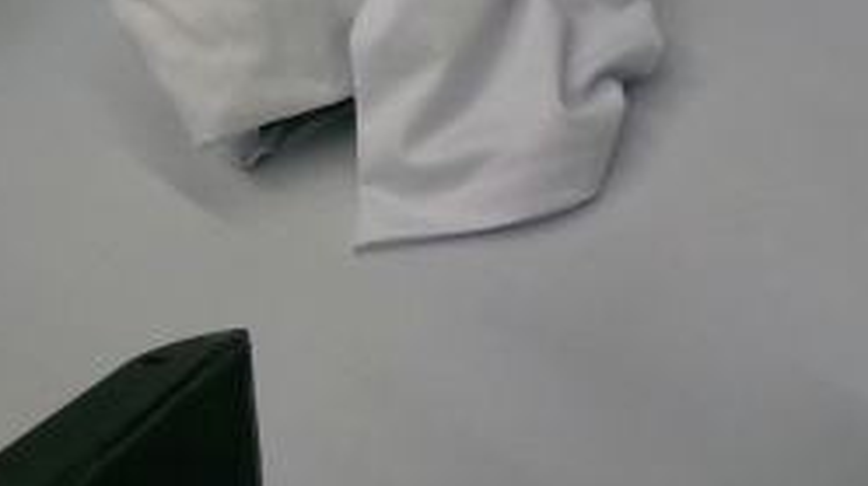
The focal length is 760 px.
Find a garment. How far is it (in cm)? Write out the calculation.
Location: (390, 36)
Edge pixels: (145, 62), (656, 62)
Span in the image = 656 - 145 = 511 px
Actual span ≈ 15.2 cm
Distance from the camera = focal length × actual span / span in the image = 760 × 15.2 / 511 = 22.6 cm
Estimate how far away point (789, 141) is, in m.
0.22
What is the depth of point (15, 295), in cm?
22.1
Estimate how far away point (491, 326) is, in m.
0.19
